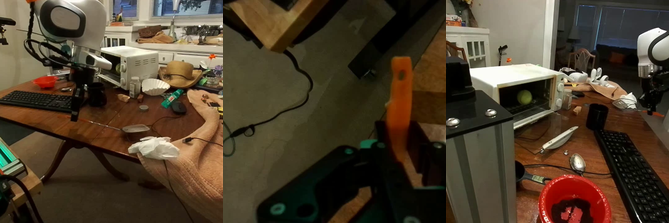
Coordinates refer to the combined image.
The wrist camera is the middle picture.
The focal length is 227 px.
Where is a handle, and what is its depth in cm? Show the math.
Position in the image: (400, 92)
Edge pixels: (386, 108), (411, 111)
Apparent span = √((411 − 386)² + (111 − 108)²) = 25 px
True span ≈ 1.6 cm
Depth = focal length × true span / apparent span = 227 × 1.6 / 25 = 14.5 cm
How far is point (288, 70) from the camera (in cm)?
108.2
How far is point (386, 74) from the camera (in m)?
0.969
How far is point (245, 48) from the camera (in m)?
1.129
